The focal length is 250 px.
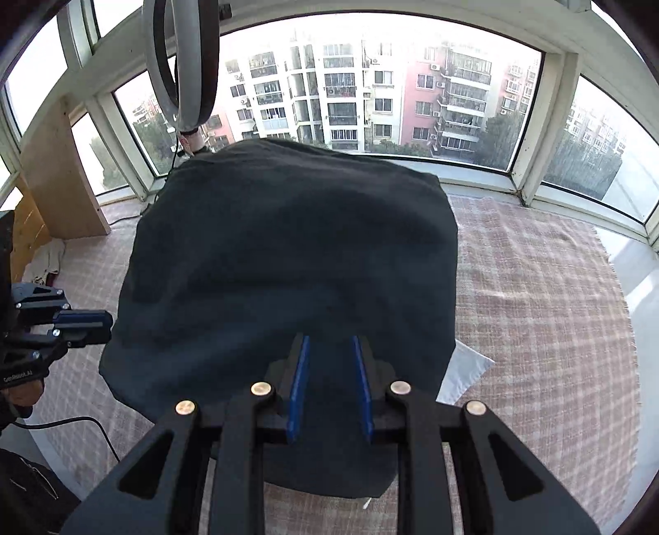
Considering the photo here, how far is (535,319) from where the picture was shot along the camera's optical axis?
26.3 centimetres

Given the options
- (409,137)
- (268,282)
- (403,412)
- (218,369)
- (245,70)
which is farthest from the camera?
(409,137)

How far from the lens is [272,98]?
0.369 metres

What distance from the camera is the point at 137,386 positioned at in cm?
10.9

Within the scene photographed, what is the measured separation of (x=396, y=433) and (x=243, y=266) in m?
0.116

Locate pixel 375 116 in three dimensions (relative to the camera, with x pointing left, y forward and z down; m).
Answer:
(-0.081, 0.384, -0.285)

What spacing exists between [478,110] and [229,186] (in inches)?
17.09

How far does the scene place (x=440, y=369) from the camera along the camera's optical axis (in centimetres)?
12.8

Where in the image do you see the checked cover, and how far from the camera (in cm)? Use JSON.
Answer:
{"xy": [536, 309], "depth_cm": 27.0}

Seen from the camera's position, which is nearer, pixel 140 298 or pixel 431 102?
pixel 140 298

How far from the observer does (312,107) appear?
0.383 meters

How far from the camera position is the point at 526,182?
14.68 inches

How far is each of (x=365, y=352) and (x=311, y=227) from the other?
0.084 m

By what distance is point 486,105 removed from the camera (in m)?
0.304

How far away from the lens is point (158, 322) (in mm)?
128

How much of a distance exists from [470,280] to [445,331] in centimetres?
21.4

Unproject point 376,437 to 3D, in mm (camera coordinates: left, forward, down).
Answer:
(-13, 61, 45)

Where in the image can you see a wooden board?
(54, 177)

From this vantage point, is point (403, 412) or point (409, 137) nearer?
point (403, 412)
